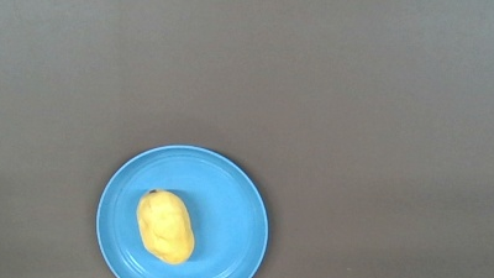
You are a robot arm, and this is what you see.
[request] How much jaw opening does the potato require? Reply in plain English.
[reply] Close to 2.1 inches.
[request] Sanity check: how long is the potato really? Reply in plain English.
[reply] 3.4 inches end to end.
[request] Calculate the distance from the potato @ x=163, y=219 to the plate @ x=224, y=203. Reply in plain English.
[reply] Approximately 3.2 inches.
